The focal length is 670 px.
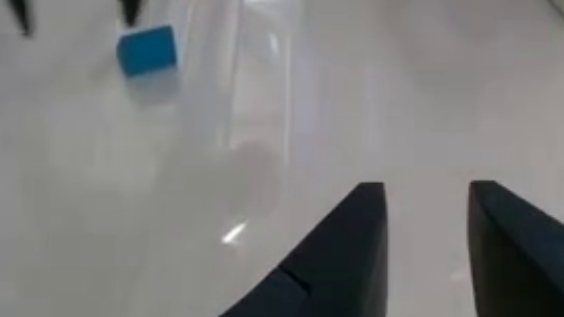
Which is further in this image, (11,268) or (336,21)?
(336,21)

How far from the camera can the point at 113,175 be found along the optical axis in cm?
35.3

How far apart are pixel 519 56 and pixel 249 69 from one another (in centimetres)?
16.8

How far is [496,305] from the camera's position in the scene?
0.089 m

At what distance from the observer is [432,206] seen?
0.328 metres

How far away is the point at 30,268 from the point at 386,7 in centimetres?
27.0

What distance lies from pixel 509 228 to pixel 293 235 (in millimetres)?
239

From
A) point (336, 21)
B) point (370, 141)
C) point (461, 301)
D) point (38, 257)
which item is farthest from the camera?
point (336, 21)

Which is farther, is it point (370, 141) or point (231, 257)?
point (370, 141)

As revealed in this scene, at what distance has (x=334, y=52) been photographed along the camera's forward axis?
0.418 metres

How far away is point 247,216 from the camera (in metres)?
0.330

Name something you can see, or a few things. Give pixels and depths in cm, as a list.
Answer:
- small blue cube block (150,48): 40.1 cm

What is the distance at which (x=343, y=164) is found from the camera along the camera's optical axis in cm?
35.0

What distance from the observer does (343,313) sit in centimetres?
6.6

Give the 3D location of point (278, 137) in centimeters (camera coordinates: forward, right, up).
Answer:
(36.6, 0.0, 1.2)

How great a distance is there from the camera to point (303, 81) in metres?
0.399

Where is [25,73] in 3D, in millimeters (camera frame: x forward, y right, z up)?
(414, -147, 51)

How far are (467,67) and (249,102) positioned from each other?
0.440 ft
